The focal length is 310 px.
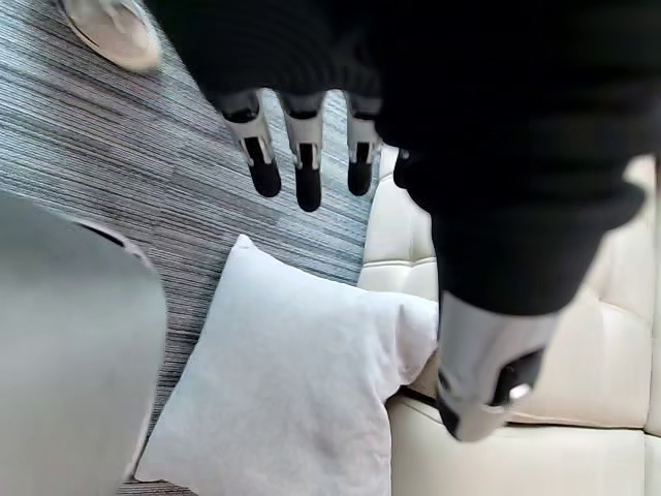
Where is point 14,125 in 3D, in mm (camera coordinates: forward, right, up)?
(433, -452, 180)

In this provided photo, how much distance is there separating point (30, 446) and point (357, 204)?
2.289ft

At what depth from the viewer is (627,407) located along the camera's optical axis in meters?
0.57

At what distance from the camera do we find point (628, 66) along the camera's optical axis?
0.04 meters

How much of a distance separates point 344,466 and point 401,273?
1.006 feet

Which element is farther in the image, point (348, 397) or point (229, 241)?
point (229, 241)

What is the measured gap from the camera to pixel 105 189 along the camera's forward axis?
48.6 cm

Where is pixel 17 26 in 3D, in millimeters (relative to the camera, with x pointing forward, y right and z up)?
(441, -468, 329)

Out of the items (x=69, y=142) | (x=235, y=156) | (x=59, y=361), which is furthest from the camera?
(x=235, y=156)

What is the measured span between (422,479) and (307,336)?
23.4 centimetres

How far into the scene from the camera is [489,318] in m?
0.07

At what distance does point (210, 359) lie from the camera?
1.500 ft

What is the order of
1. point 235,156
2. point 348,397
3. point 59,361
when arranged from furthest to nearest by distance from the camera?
point 235,156, point 348,397, point 59,361

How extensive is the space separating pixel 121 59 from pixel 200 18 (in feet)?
2.01

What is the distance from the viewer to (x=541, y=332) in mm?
69

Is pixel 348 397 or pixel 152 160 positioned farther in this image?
pixel 152 160

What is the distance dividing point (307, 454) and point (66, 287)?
320 mm

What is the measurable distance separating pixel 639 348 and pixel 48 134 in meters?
1.09

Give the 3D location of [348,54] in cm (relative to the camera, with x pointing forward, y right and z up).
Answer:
(6.6, 0.2, 4.2)

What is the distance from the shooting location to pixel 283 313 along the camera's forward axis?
1.435 ft

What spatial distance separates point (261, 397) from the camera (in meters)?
0.40

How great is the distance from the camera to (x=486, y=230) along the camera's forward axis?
6.2 centimetres

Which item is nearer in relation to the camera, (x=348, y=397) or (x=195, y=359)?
(x=348, y=397)
